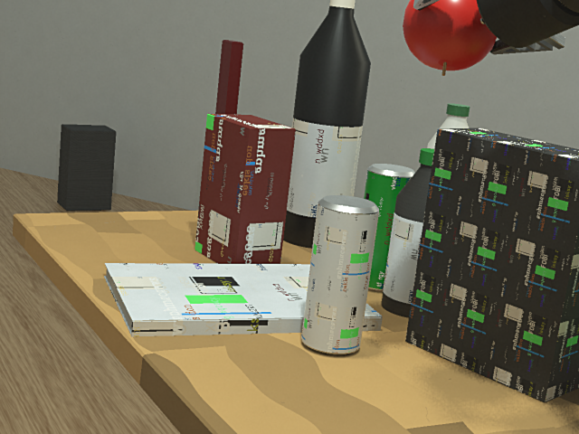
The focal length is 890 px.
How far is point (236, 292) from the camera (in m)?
0.871
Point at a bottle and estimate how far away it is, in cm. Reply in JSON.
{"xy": [327, 119], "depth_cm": 107.6}
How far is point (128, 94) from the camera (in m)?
4.453
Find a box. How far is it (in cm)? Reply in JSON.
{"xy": [244, 189], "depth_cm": 95.4}
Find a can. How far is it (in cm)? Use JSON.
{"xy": [339, 275], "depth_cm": 75.6}
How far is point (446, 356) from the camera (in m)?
0.798
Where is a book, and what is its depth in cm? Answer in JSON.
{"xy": [213, 298], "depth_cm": 84.5}
